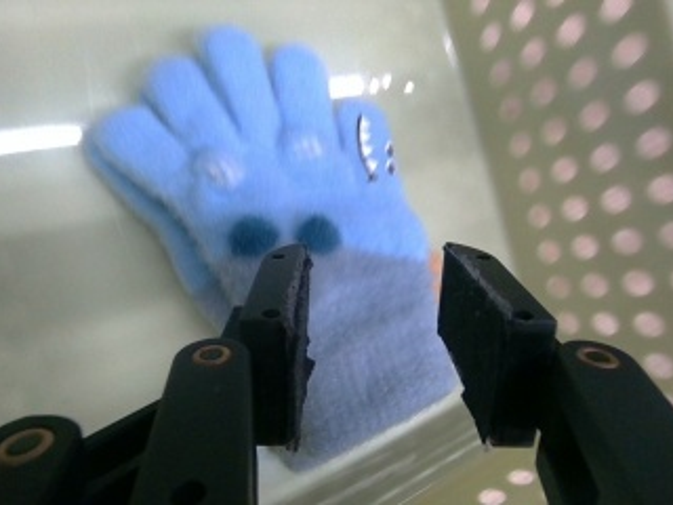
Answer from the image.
whether the point at (570, 89) is farther from the viewer than the point at (434, 318)
yep
What depth does the camera see the light blue knitted glove at (312, 211) at?
13.0 centimetres
does the camera sit more than 40 centimetres from the point at (152, 379)
nope
which is nearer, the point at (354, 59) or the point at (438, 352)
the point at (438, 352)
how far away is the point at (129, 386) from the camera in this shot
13.9 centimetres
